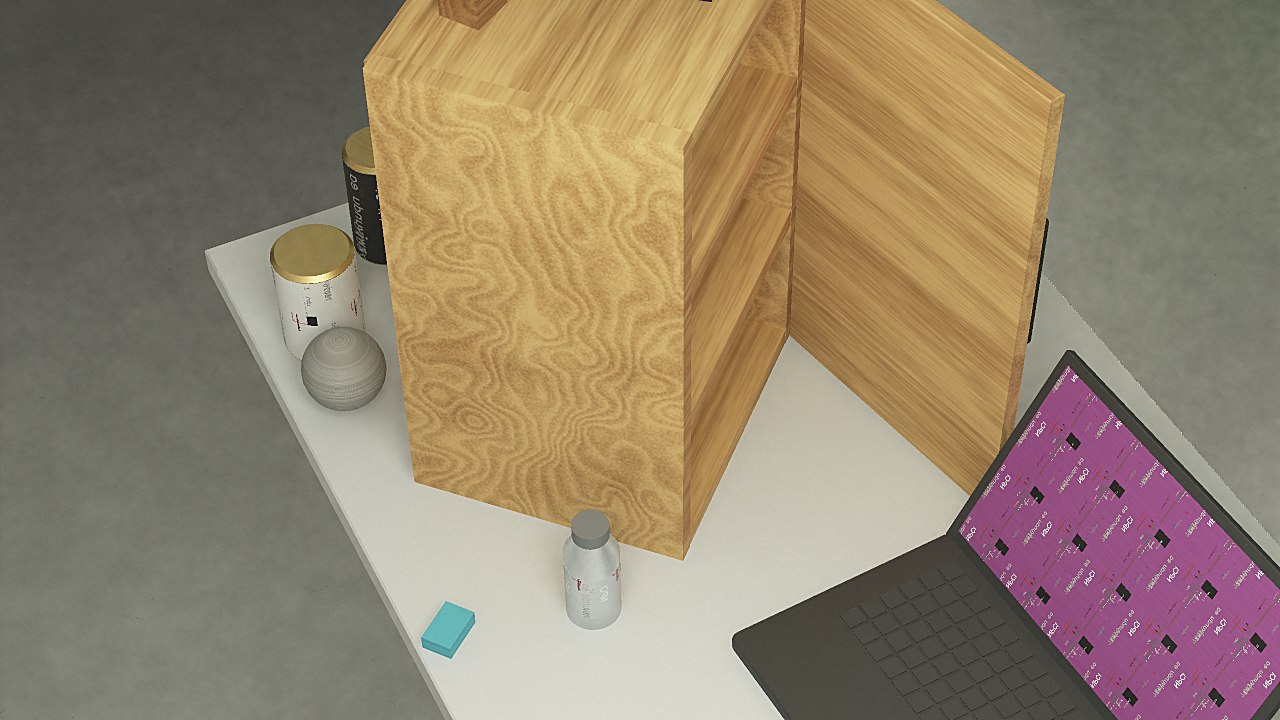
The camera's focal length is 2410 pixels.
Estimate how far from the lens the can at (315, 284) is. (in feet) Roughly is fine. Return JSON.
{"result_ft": 7}
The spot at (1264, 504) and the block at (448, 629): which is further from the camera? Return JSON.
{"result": "spot at (1264, 504)"}
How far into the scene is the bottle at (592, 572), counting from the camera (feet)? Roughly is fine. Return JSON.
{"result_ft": 6}
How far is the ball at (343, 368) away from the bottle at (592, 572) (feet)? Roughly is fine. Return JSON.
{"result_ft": 1}
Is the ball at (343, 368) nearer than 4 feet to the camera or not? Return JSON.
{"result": false}
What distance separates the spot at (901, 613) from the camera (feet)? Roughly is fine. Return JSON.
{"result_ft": 6}
